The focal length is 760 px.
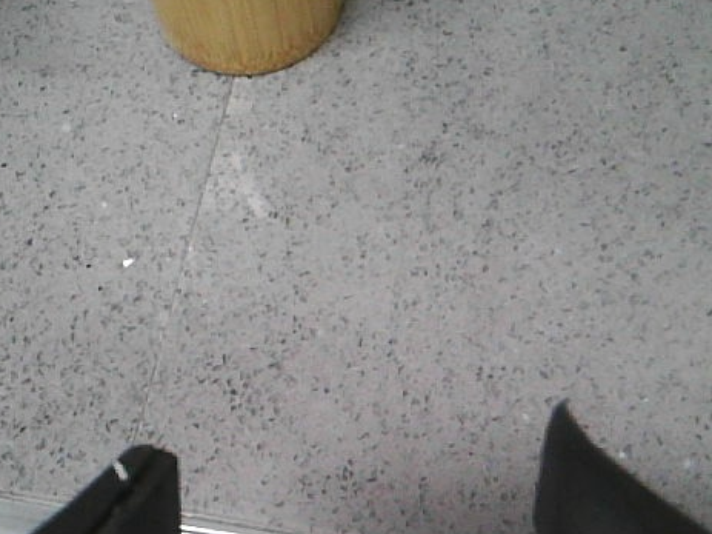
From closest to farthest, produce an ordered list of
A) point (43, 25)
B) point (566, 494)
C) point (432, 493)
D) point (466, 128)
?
point (566, 494), point (432, 493), point (466, 128), point (43, 25)

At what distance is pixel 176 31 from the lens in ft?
0.991

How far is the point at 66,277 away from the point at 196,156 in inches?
2.66

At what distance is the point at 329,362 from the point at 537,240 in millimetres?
88

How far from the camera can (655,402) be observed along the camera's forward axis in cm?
25.1

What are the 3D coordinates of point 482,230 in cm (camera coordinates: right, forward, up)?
(4.6, 28.0, 1.4)

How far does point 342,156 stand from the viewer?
0.296 m

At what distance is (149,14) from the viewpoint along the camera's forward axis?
0.329m

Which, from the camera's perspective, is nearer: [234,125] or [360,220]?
[360,220]

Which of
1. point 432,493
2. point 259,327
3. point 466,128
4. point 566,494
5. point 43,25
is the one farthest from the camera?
point 43,25

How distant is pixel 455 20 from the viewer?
0.322 m

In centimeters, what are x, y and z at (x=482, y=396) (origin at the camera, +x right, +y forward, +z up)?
(4.2, 25.4, -4.3)

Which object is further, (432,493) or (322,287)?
(322,287)

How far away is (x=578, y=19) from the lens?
32.0 centimetres

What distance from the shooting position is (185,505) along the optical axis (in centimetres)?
24.3

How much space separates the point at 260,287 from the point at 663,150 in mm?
160

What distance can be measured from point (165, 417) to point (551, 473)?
17.6 cm

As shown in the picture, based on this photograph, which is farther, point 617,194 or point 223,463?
point 617,194

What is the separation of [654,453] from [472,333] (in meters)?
0.069

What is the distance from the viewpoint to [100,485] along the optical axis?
0.097 m

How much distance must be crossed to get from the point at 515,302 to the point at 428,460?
64mm

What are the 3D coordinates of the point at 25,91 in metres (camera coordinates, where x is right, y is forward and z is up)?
(-0.137, 0.314, 0.072)

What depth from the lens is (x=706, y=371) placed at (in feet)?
0.838
